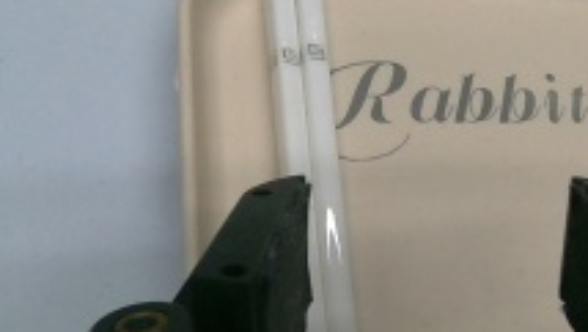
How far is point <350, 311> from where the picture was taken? 132 mm.
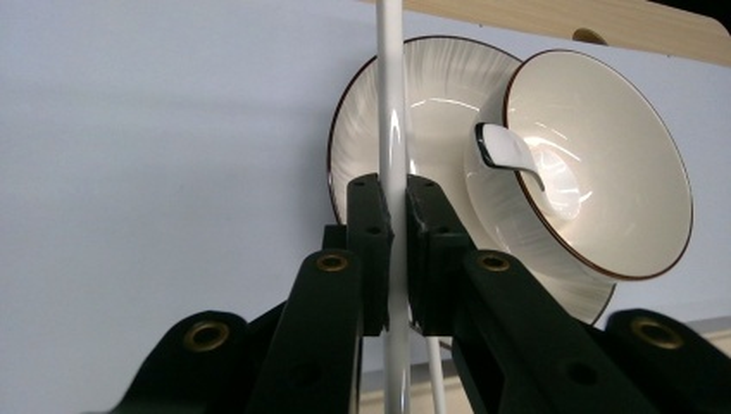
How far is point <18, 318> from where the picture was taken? 144 mm.
